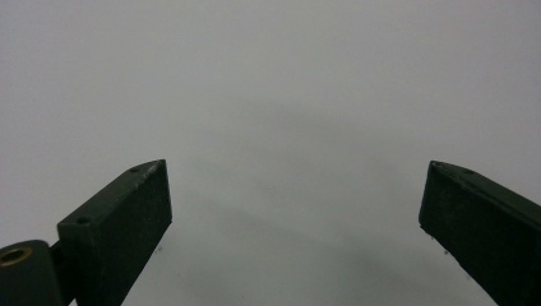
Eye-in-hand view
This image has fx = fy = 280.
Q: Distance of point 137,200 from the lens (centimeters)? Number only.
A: 7.2
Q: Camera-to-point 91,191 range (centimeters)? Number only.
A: 12.6
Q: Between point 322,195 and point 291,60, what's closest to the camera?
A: point 322,195
